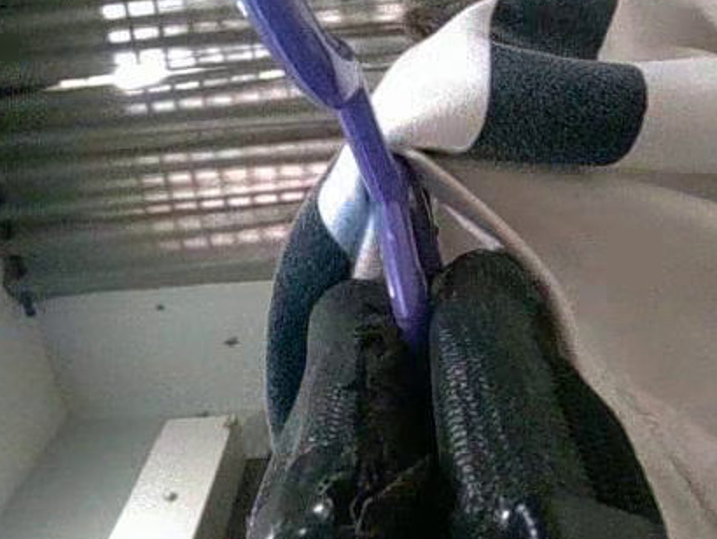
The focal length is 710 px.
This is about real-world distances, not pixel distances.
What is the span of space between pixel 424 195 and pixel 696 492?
0.057m

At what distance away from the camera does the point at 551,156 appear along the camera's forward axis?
0.330 ft

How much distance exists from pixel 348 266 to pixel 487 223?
0.019 m

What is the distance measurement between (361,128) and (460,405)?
3.1cm

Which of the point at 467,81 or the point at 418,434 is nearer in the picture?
the point at 418,434

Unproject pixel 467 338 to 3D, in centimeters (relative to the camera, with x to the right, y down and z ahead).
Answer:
(1.1, 0.7, 7.2)

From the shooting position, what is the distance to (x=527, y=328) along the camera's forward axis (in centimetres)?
7.2

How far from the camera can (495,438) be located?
0.200 feet

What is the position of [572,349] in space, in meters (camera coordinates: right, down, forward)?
(0.023, 0.009, 0.077)

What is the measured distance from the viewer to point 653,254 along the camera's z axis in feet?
0.352

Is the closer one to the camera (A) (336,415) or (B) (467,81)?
(A) (336,415)

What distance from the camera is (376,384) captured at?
7.0cm

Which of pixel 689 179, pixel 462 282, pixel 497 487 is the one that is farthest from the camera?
pixel 689 179

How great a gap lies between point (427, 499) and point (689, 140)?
71mm

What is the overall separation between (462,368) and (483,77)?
0.153ft

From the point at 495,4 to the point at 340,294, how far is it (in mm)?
56

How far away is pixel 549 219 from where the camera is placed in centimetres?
10.4

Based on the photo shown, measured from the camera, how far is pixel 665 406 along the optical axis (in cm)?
10.5

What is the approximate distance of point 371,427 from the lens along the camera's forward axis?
2.58 inches

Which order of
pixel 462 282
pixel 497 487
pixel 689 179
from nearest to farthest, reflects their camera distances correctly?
pixel 497 487 < pixel 462 282 < pixel 689 179

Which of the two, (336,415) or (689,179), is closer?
(336,415)

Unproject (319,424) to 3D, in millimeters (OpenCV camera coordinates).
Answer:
(-4, 14, 66)

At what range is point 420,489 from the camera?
0.212 ft
